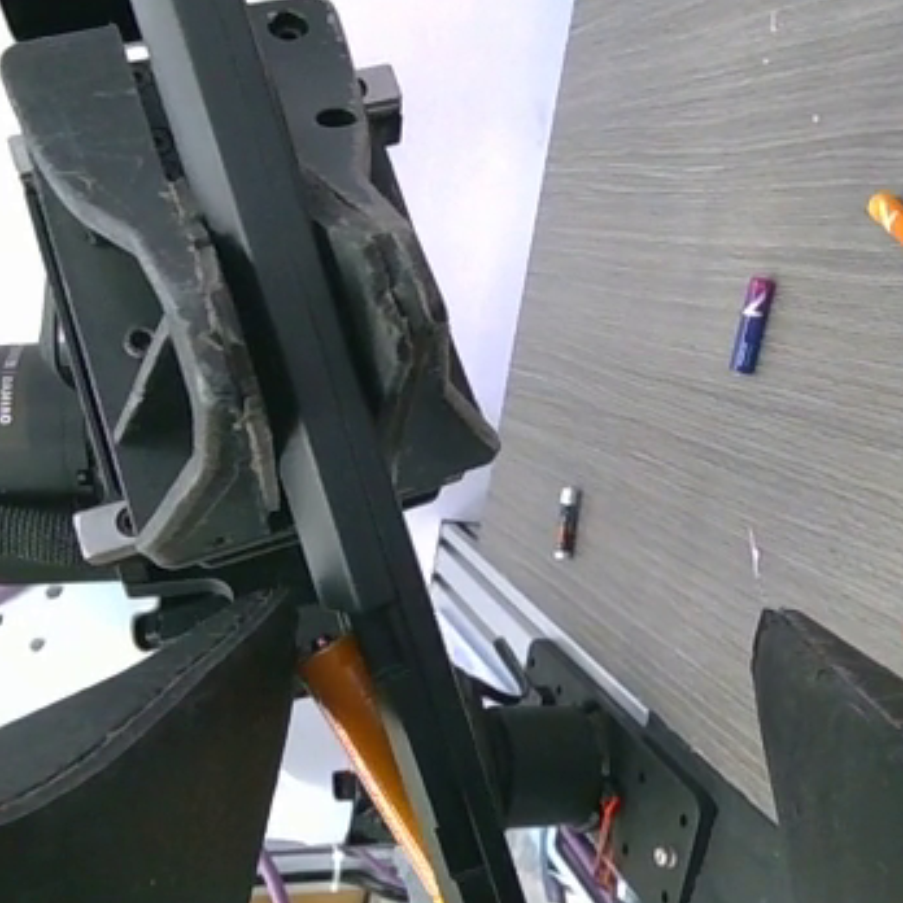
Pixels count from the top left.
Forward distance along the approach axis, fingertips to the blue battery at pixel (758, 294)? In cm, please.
27 cm
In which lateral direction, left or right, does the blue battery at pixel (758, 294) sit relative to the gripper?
Right
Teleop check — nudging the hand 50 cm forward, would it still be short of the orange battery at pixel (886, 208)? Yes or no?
No
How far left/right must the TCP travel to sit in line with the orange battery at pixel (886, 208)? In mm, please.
129 mm to the right
